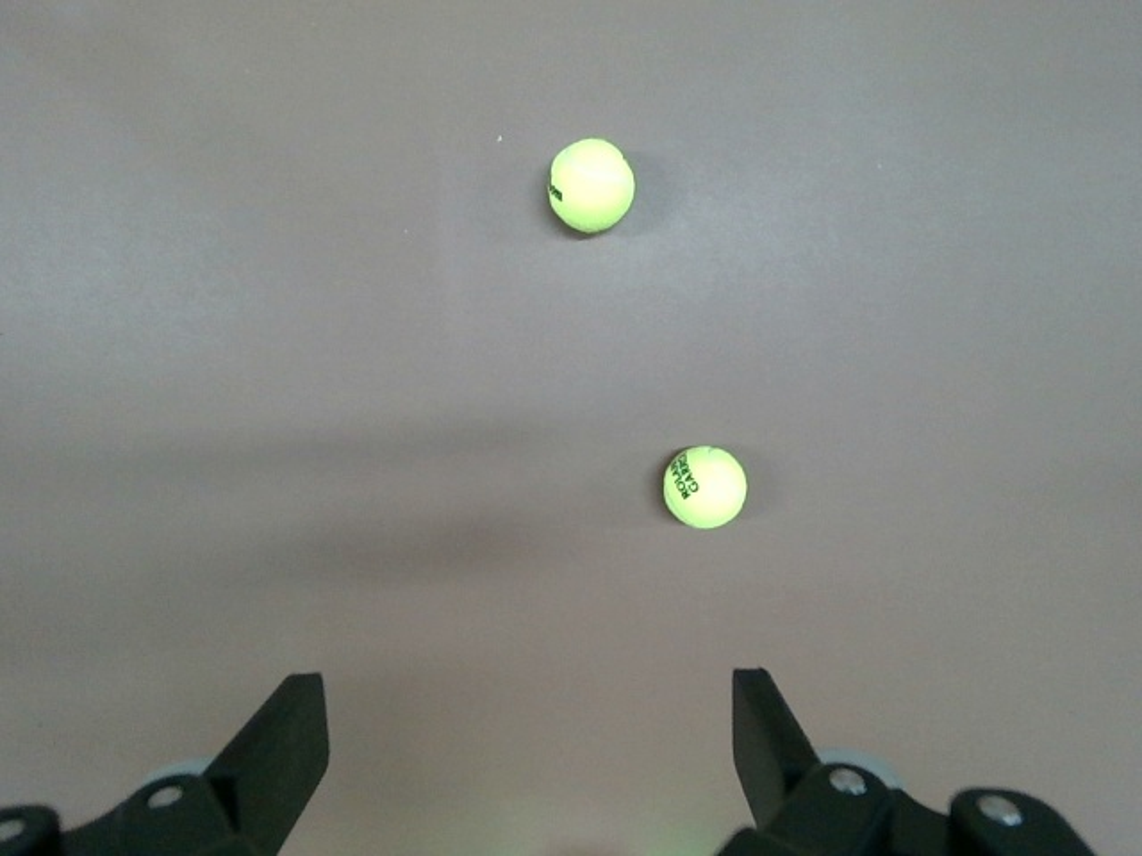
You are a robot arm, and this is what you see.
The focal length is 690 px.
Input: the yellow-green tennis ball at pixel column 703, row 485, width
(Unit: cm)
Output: About 6.6 cm
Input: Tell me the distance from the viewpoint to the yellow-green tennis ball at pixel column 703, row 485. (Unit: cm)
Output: About 55.3 cm
